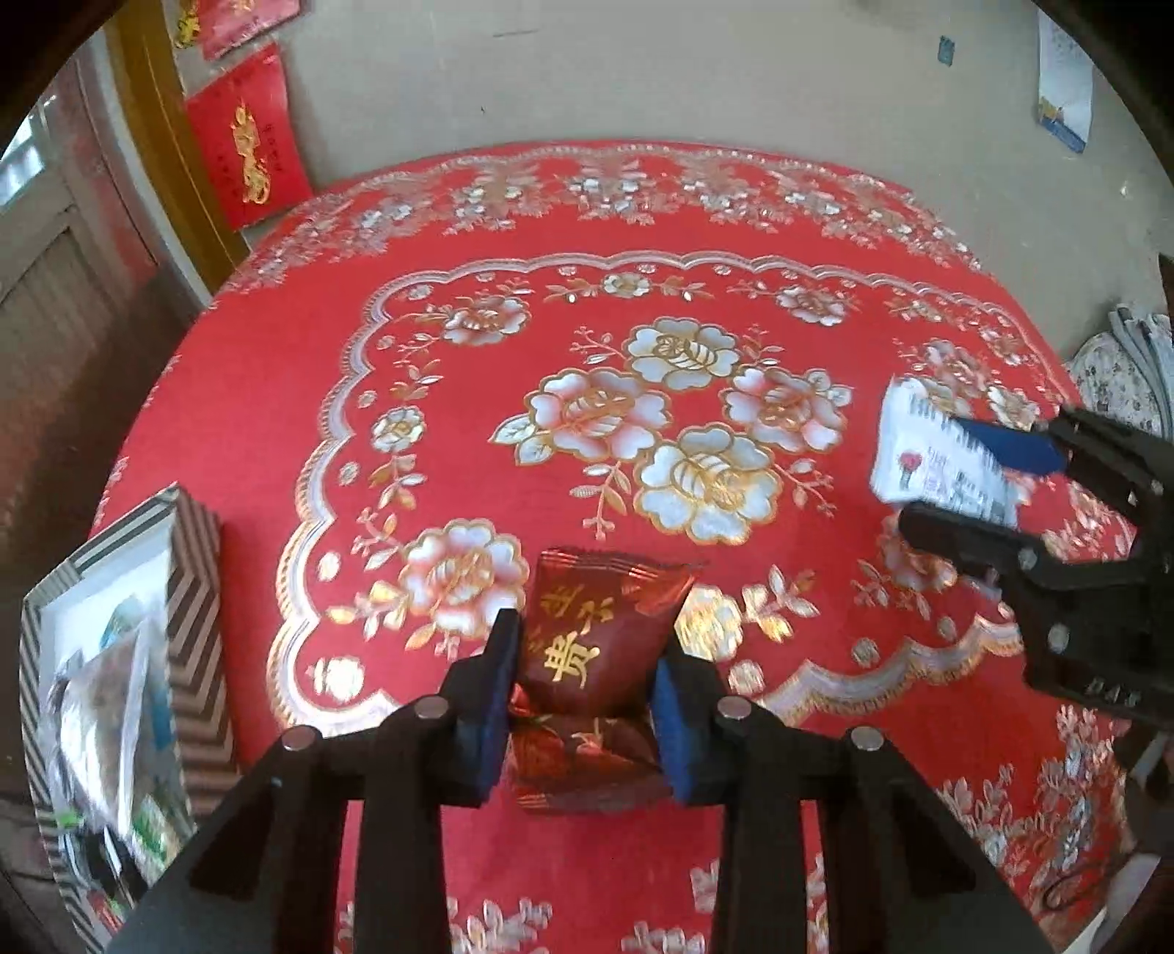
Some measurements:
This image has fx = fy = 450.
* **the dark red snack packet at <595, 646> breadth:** 3cm
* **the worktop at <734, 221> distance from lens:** 29cm
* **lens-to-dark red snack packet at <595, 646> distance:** 10cm
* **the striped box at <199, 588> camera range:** 14cm
